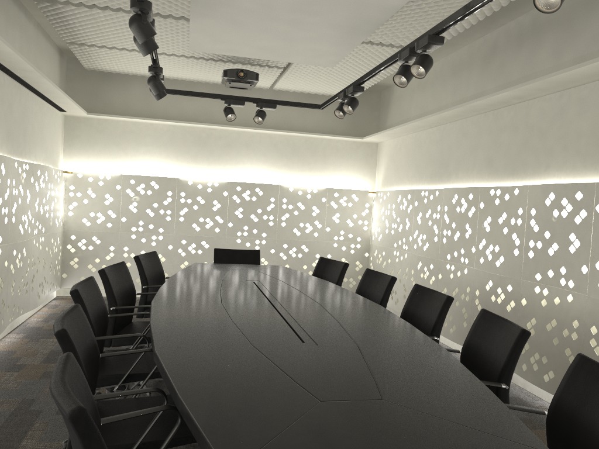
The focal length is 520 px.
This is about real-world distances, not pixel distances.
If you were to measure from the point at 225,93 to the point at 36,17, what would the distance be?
218cm

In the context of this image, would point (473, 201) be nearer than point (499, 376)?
No

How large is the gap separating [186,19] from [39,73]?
1131 millimetres

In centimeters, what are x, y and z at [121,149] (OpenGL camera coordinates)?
(-203, 86, -592)

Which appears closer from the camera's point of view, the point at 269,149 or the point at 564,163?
the point at 564,163

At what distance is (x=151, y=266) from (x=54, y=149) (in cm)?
232

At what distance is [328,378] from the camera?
1588 mm

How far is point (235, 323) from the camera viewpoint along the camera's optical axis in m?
2.23

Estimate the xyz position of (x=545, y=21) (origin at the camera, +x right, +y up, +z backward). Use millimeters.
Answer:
(1690, 1396, -3564)

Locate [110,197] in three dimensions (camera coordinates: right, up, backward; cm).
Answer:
(-210, 30, -579)

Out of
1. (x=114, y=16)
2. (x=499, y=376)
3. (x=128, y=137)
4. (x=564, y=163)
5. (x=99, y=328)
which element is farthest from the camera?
(x=128, y=137)

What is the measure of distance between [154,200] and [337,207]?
2.16 meters

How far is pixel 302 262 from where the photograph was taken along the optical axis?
6.29m

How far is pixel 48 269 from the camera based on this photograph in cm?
518

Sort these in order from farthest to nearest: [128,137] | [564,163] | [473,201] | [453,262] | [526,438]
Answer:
[128,137], [453,262], [473,201], [564,163], [526,438]

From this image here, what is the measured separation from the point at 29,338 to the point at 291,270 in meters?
2.14

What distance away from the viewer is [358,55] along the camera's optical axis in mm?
4457

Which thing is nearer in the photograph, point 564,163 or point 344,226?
point 564,163

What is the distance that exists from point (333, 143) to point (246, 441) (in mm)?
5547

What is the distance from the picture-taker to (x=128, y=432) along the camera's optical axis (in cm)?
175

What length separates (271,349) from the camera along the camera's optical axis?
1870 millimetres

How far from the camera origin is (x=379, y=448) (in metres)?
1.14

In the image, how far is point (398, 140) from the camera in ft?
19.5
